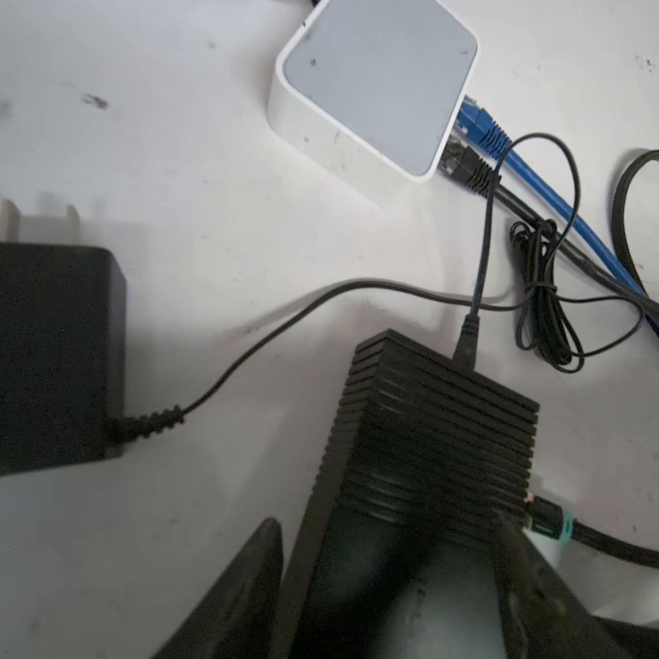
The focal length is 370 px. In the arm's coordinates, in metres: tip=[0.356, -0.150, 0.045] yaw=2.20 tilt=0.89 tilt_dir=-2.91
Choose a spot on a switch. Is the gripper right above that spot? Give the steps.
Switch: pixel (436, 423)
Going straight down, the gripper lands at: (370, 531)
Gap right in the image ≈ 0.022 m
Gap up in the image ≈ 0.027 m
Image right, in the arm's axes = (cos(yaw), sin(yaw)) = (cos(2.20), sin(2.20)) = (-0.589, 0.808)
Image up, in the arm's axes = (-sin(yaw), cos(yaw)) = (-0.808, -0.589)
Move = gap right · image right + gap up · image up = 0.022 · (-0.589, 0.808) + 0.027 · (-0.808, -0.589) = (-0.035, 0.002) m
Goal = tip + move = (0.356, -0.150) + (-0.035, 0.002) = (0.321, -0.148) m
Length of the move = √((-0.035)² + 0.002²) = 0.035 m
Lined up (within 0.02 m)? 0.035 ≥ 0.02, so no
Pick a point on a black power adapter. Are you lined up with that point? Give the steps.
Black power adapter: pixel (2, 359)
Going straight down, the gripper lands at: (370, 531)
Gap right in the image ≈ -0.085 m
Gap up in the image ≈ 0.037 m
Image right, in the arm's axes = (cos(yaw), sin(yaw)) = (cos(2.20), sin(2.20)) = (-0.589, 0.808)
Image up, in the arm's axes = (-sin(yaw), cos(yaw)) = (-0.808, -0.589)
Move = gap right · image right + gap up · image up = -0.085 · (-0.589, 0.808) + 0.037 · (-0.808, -0.589) = (0.020, -0.090) m
Goal = tip + move = (0.356, -0.150) + (0.020, -0.090) = (0.376, -0.240) m
Length of the move = √(0.020² + (-0.090)²) = 0.092 m
Lined up (within 0.02 m)? 0.092 ≥ 0.02, so no
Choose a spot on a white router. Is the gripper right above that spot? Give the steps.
White router: pixel (374, 85)
Going straight down, the gripper lands at: (370, 531)
Gap right in the image ≈ 0.001 m
Gap up in the image ≈ 0.149 m
Image right, in the arm's axes = (cos(yaw), sin(yaw)) = (cos(2.20), sin(2.20)) = (-0.589, 0.808)
Image up, in the arm's axes = (-sin(yaw), cos(yaw)) = (-0.808, -0.589)
Move = gap right · image right + gap up · image up = 0.001 · (-0.589, 0.808) + 0.149 · (-0.808, -0.589) = (-0.121, -0.087) m
Goal = tip + move = (0.356, -0.150) + (-0.121, -0.087) = (0.235, -0.237) m
Length of the move = √((-0.121)² + (-0.087)²) = 0.149 m
Lined up (within 0.02 m)? 0.149 ≥ 0.02, so no
